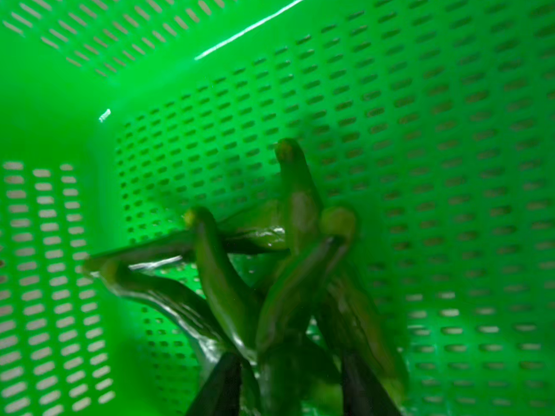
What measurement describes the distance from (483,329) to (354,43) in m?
0.120

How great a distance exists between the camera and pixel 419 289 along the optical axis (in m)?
0.116

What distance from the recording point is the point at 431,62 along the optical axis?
0.113m

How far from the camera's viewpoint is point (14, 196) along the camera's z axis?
163 millimetres

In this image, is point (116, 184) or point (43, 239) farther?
point (116, 184)

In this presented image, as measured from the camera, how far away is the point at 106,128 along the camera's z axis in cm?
19.4

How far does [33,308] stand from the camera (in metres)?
0.160

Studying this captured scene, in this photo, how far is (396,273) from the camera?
0.119 metres

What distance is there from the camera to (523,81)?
101 mm

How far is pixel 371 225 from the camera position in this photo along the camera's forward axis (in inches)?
4.84

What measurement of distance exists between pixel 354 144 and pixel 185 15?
99mm

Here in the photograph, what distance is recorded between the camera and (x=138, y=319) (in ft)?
0.614

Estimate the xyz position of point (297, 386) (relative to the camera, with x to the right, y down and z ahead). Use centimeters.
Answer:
(0.6, 5.2, 8.9)

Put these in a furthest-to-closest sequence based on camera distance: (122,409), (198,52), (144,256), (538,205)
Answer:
(122,409) → (198,52) → (144,256) → (538,205)

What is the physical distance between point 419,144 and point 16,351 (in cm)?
21.7

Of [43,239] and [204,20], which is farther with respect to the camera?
[43,239]

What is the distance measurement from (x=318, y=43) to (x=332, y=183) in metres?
0.060

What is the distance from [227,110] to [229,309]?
97 mm

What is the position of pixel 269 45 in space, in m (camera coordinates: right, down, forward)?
(-0.004, -0.075, 0.143)

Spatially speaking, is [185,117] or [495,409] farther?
[185,117]

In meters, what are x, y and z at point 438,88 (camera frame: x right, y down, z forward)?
(0.064, -0.044, 0.112)

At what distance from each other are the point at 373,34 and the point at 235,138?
7.8 cm

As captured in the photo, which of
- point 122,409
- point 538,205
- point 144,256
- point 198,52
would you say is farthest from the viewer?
point 122,409
